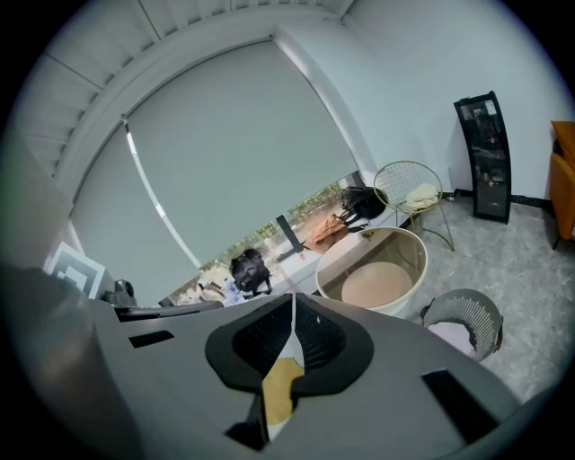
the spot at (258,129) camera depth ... 91.5 cm
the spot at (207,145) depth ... 85.7 cm
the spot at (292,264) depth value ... 113.4 cm
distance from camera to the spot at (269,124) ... 92.4 cm
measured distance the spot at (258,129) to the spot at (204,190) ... 63.7 cm
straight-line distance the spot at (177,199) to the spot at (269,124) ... 96.0 cm
